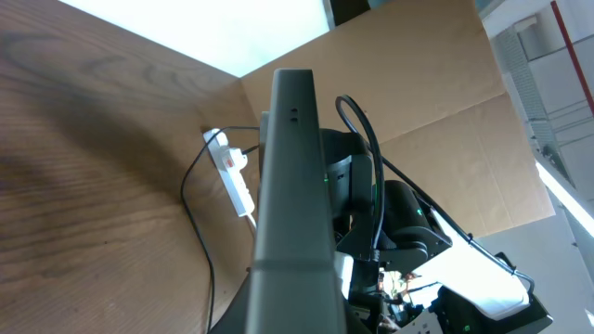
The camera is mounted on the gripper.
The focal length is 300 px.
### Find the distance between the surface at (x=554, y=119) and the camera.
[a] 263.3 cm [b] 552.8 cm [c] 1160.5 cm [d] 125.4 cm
[a]

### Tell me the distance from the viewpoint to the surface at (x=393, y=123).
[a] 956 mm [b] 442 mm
[a]

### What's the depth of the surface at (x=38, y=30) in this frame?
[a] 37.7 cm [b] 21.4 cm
[a]

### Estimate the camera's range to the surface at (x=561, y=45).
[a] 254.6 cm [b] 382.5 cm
[a]

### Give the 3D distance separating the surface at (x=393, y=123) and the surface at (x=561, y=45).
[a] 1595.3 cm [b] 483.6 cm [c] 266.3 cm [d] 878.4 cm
[c]

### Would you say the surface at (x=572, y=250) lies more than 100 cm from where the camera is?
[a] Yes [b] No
[a]

